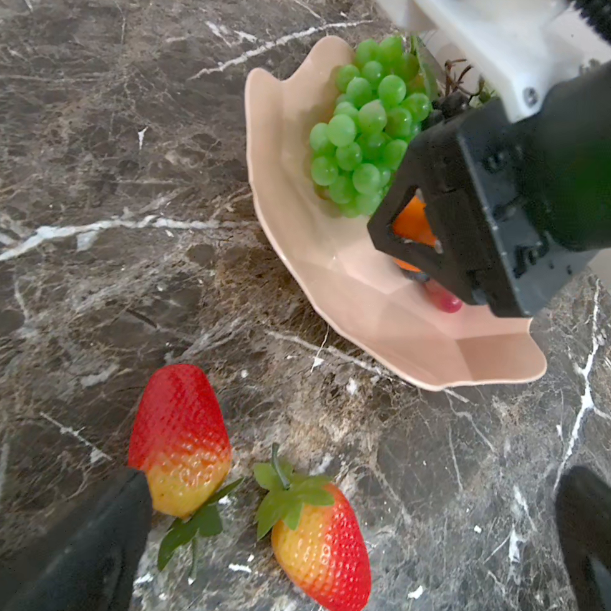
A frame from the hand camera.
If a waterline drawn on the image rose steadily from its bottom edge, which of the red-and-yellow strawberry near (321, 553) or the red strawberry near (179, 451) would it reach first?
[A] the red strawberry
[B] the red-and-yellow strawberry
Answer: B
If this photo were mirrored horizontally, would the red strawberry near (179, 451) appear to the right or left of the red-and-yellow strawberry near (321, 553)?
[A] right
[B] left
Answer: A
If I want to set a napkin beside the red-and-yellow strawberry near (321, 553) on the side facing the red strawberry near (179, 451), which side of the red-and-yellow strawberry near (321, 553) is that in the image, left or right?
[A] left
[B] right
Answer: A
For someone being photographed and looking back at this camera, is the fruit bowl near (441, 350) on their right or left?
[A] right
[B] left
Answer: B
